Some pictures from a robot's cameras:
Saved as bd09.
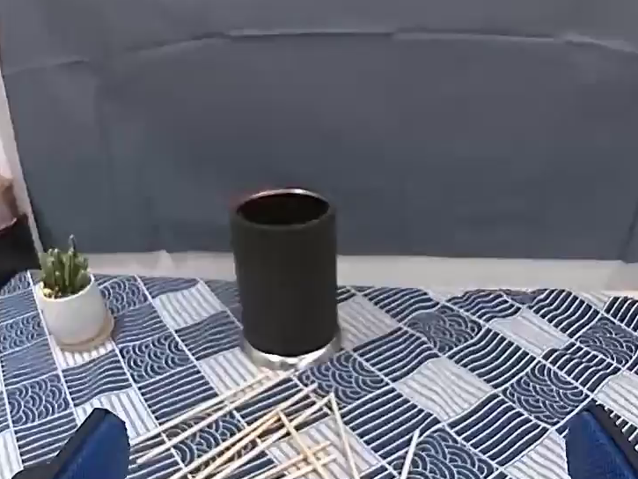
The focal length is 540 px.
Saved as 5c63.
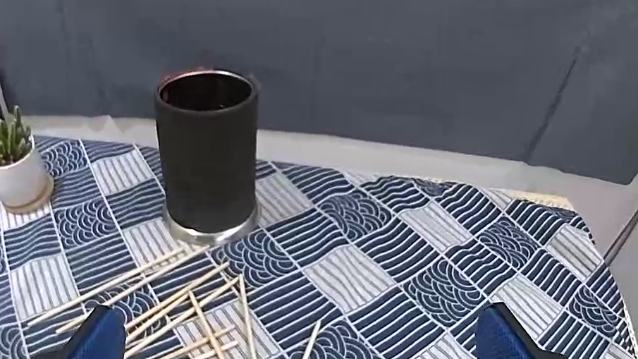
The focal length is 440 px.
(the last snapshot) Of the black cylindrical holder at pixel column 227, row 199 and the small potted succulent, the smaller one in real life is the small potted succulent.
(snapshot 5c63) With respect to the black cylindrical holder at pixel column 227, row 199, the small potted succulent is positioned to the left in the frame.
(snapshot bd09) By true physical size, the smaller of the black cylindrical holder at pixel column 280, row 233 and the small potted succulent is the small potted succulent.
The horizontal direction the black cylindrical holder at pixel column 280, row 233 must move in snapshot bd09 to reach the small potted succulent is left.
